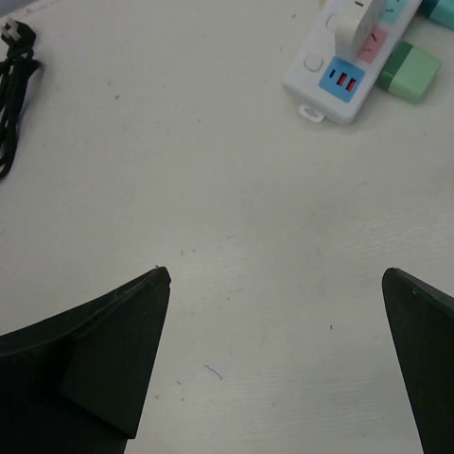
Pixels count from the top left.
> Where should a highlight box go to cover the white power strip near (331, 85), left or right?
right
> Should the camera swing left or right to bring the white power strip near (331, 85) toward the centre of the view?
right
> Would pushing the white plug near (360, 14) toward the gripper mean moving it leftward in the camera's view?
yes
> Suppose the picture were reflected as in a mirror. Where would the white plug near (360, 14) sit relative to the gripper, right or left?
left
